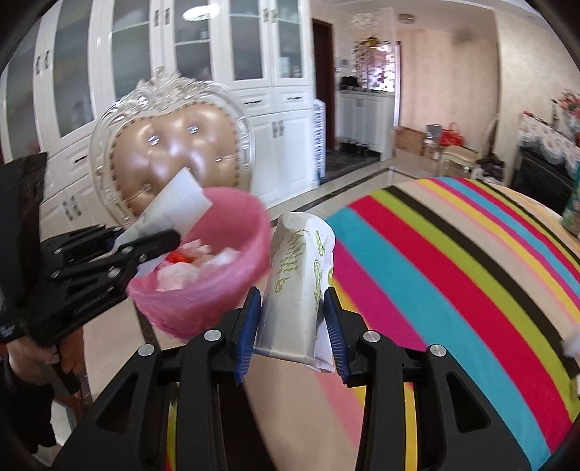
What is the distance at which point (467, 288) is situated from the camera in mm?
220

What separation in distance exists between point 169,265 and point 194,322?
0.144 m

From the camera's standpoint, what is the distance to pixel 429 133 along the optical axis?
295.6 centimetres

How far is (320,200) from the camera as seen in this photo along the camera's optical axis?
201.7 centimetres

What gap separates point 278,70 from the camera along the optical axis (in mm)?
1305

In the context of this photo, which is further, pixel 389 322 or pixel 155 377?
pixel 389 322

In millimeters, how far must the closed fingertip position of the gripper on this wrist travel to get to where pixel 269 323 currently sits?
34

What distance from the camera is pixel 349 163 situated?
271.9cm

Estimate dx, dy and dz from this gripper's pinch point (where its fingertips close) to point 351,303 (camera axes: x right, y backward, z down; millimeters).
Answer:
(63, -98, 31)

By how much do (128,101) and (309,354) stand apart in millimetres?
731

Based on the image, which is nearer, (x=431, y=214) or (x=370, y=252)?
(x=370, y=252)

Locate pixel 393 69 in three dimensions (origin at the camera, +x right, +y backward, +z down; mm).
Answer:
(1403, -2193, -2364)

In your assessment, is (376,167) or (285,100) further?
(376,167)

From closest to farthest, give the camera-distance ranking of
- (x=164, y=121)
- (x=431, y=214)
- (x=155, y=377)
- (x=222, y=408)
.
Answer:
(x=155, y=377), (x=222, y=408), (x=431, y=214), (x=164, y=121)

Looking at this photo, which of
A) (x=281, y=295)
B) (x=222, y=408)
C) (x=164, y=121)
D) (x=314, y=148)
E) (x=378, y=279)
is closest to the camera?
(x=281, y=295)

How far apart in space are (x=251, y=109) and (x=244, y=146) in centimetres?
86.7

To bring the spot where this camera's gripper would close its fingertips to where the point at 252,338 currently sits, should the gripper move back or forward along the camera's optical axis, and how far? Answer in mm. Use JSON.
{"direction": "back", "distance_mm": 43}

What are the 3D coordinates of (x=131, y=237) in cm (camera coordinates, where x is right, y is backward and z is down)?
(-13.0, -14.7, -0.2)

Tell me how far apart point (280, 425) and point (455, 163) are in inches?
125.50

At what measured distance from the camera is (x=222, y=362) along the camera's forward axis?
0.216 feet

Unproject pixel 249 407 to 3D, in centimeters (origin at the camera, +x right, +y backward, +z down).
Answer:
(-3.5, -14.4, 13.8)

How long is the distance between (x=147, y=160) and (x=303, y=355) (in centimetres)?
62.6

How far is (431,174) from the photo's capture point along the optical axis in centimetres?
253.4

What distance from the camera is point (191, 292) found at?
0.217 meters

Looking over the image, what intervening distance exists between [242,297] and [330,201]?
6.003 feet

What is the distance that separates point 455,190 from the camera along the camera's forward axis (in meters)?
0.444

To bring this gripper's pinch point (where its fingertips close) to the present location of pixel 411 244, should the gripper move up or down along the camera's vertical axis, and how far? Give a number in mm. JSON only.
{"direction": "up", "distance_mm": 30}
